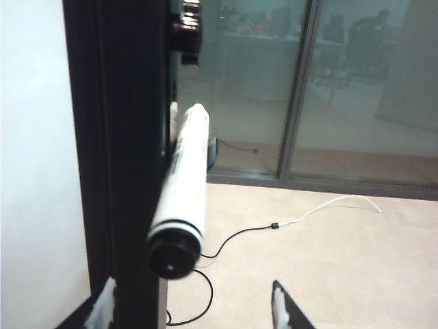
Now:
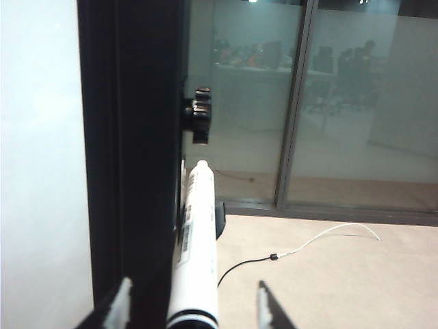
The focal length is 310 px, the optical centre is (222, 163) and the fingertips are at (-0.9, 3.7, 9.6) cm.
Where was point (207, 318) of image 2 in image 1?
[190, 228]
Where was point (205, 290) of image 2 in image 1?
[190, 206]
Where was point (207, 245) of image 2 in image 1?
[196, 171]
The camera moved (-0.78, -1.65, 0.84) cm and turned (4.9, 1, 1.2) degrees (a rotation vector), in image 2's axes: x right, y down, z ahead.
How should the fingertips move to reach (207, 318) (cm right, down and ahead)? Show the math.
Match in image 1: (190, 228)
Lens distortion: small
Without the rotation = (190, 228) rotated by (-4.9, -1, -1.2) degrees = (185, 257)
Parallax in y = 257 - 318 = -61 px
Pixels from centre = 257 - 163 = 94 px
Depth = (focal length · move down - pixels from centre · move ahead) / parallax = (310 · (-1.65) - 94 · 0.84) / (-61) = (-511.5 - 78.96) / (-61) = -590.46 / (-61) = 9.7 cm
Right of the camera = (x - centre x) · depth / focal length = (207 - 222) · 9.7 / 310 = -0.5 cm
Down from the camera = (y - centre y) · depth / focal length = (318 - 163) · 9.7 / 310 = 4.8 cm
From the fingertips = (right, down, depth) - fingertips = (-0.5, 4.8, 9.7) - (-0.9, 3.7, 9.6) = (0.4, 1.1, 0.1) cm
Between the fingers? yes
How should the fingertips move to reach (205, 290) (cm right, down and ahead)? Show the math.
Match in image 1: (190, 206)
Lens distortion: small
Without the rotation = (190, 206) rotated by (-4.9, -1, -1.2) degrees = (185, 234)
Parallax in y = 234 - 290 = -56 px
Pixels from centre = 234 - 163 = 71 px
Depth = (focal length · move down - pixels from centre · move ahead) / parallax = (310 · (-1.65) - 71 · 0.84) / (-56) = (-511.5 - 59.64) / (-56) = -571.14 / (-56) = 10.2 cm
Right of the camera = (x - centre x) · depth / focal length = (205 - 222) · 10.2 / 310 = -0.6 cm
Down from the camera = (y - centre y) · depth / focal length = (290 - 163) · 10.2 / 310 = 4.2 cm
From the fingertips = (right, down, depth) - fingertips = (-0.6, 4.2, 10.2) - (-0.9, 3.7, 9.6) = (0.3, 0.5, 0.6) cm
Between the fingers? yes
